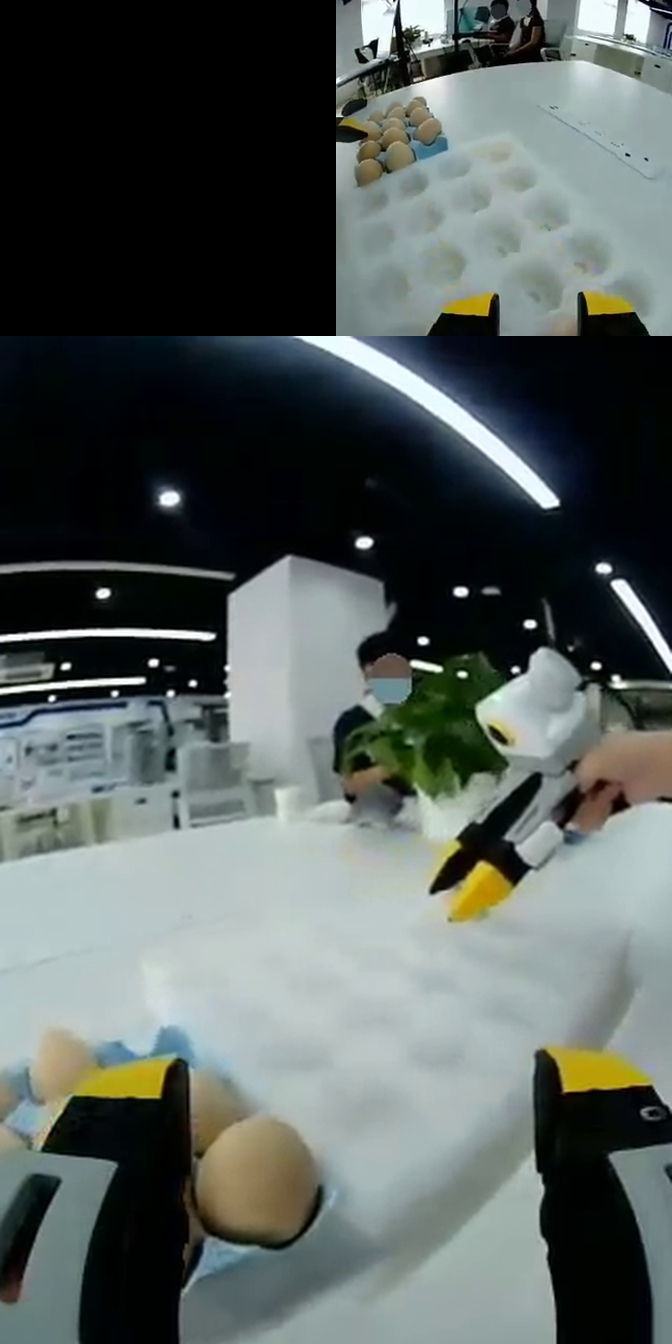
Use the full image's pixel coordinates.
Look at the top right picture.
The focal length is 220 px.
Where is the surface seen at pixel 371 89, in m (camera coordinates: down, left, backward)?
(-0.958, 1.599, -2.148)

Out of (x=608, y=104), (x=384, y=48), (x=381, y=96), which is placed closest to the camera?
(x=608, y=104)

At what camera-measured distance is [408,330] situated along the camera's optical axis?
0.113 m

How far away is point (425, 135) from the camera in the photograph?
0.303 meters

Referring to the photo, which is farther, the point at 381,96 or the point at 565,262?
the point at 381,96

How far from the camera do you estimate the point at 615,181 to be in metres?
0.263

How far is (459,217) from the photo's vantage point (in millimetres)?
192

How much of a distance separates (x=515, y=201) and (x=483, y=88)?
0.464m

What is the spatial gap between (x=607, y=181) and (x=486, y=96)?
1.223 feet

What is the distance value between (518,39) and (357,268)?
260.9 centimetres

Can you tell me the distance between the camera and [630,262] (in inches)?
5.59

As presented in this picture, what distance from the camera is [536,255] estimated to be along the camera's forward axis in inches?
6.20

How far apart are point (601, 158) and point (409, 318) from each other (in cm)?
31.1

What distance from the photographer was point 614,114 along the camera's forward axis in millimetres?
442

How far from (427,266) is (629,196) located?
9.41 inches

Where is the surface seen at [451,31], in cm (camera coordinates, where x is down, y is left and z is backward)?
(-275.8, 115.1, -372.3)

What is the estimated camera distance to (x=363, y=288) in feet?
0.447

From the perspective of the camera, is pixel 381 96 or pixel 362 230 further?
pixel 381 96

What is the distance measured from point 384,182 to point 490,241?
6.04 inches

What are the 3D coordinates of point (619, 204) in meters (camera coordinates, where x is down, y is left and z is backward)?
(0.042, -0.135, -0.229)

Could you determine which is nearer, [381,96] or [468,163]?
[468,163]

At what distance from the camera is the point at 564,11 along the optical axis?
11.217ft

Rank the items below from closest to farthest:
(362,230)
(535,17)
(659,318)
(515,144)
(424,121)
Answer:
(659,318)
(362,230)
(515,144)
(424,121)
(535,17)
